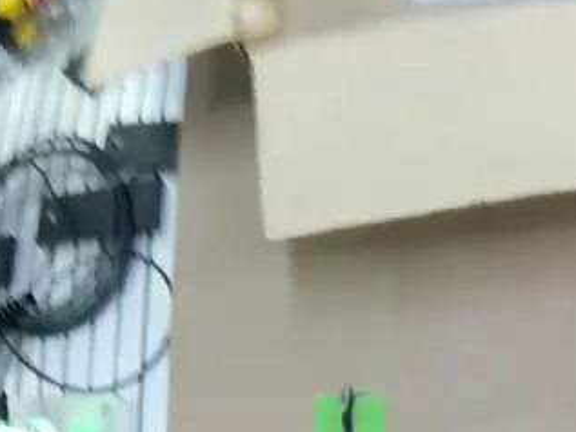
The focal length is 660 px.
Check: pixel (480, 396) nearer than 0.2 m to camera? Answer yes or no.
no

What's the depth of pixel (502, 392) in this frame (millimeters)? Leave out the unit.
374

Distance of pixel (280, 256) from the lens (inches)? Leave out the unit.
17.8

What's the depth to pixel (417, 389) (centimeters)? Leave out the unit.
38.8

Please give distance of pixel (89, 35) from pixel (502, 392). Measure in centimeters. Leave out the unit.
70.8

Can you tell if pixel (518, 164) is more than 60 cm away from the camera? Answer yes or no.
no

